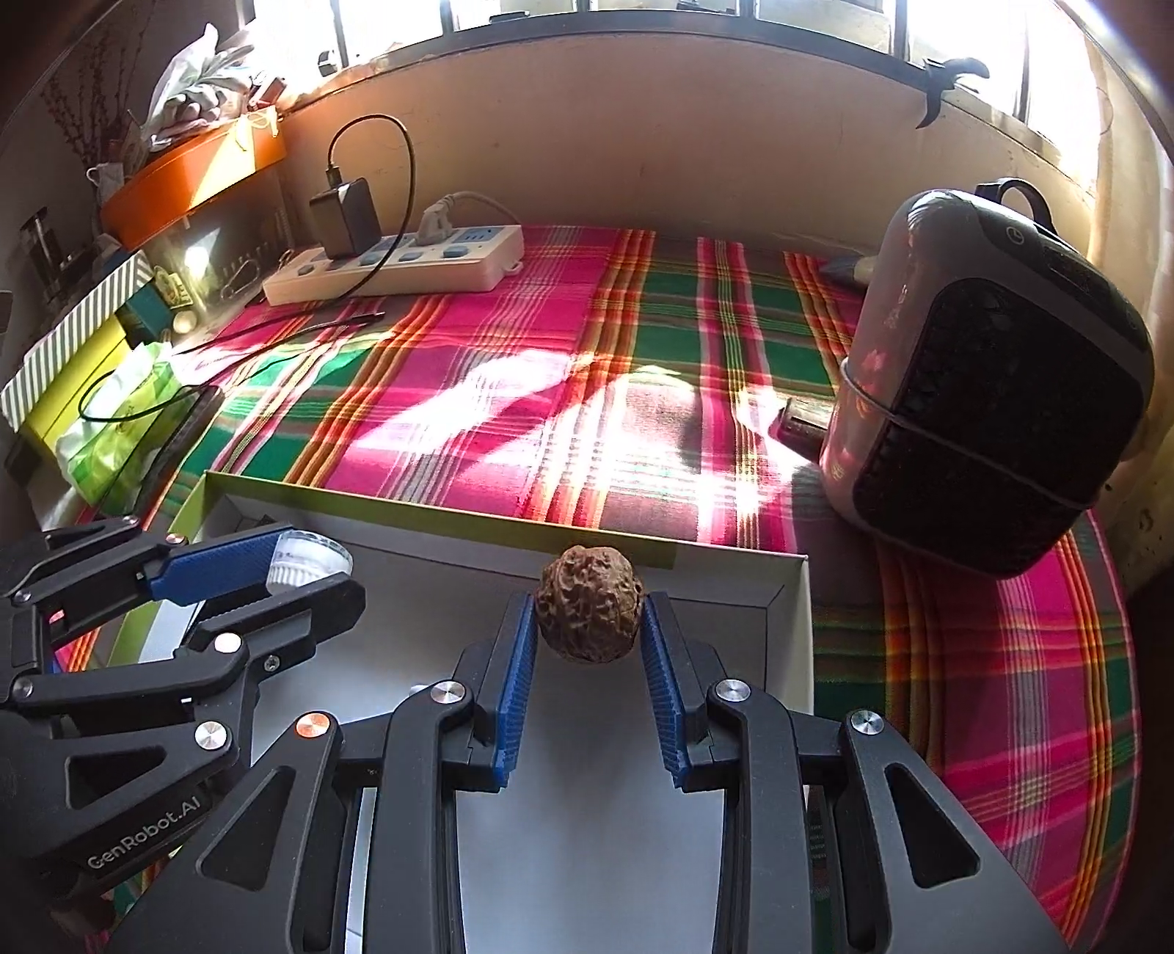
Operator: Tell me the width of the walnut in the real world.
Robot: roughly 27 millimetres
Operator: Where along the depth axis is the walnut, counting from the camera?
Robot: roughly 105 millimetres
